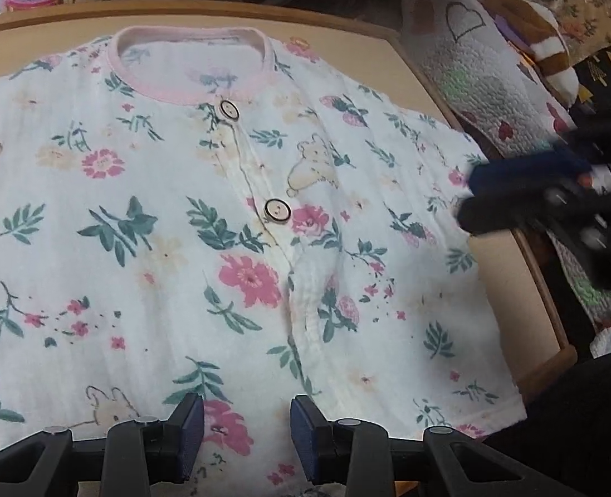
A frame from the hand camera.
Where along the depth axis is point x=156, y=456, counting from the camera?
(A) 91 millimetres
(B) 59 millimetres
(A) 91 millimetres
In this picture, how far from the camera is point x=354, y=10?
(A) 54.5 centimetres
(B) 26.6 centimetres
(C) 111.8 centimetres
(C) 111.8 centimetres
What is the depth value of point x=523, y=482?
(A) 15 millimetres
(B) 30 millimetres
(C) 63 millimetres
(C) 63 millimetres
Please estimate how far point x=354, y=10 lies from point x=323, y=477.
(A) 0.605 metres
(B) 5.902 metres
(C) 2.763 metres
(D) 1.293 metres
(D) 1.293 metres
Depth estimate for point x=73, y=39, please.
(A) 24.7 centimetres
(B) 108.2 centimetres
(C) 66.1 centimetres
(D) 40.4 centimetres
(A) 24.7 centimetres
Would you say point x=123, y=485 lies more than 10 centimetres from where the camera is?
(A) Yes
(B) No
(B) No
